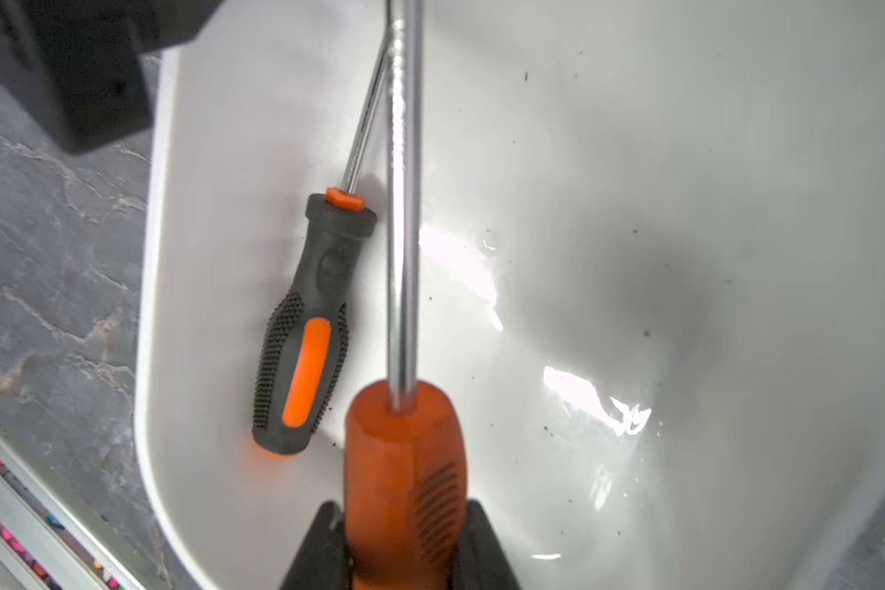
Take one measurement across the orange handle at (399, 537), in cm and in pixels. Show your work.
Physical size: about 1.8 cm
Endpoints: (347, 537), (458, 537)
Apparent size = 458 - 347 = 111 px
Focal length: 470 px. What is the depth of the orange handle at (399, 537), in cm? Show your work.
Depth = focal length * physical size / apparent size = 470 * 1.8 / 111 = 7.6 cm
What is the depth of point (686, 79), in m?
0.150
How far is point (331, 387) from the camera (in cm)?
17.5
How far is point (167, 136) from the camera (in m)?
0.127
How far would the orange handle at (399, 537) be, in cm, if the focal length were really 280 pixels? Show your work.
Depth = focal length * physical size / apparent size = 280 * 1.8 / 111 = 4.5 cm
